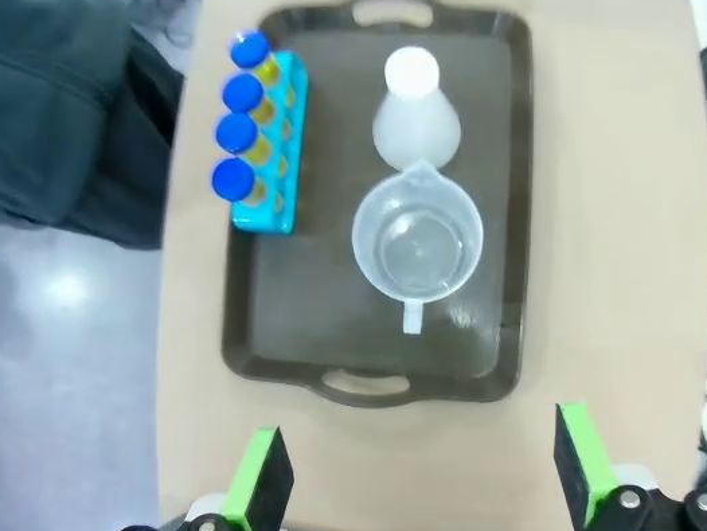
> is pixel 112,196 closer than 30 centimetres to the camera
no
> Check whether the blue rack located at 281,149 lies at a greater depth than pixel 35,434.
no
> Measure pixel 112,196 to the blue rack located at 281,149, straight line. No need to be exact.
35 centimetres
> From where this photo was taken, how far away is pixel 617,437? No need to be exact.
42 centimetres
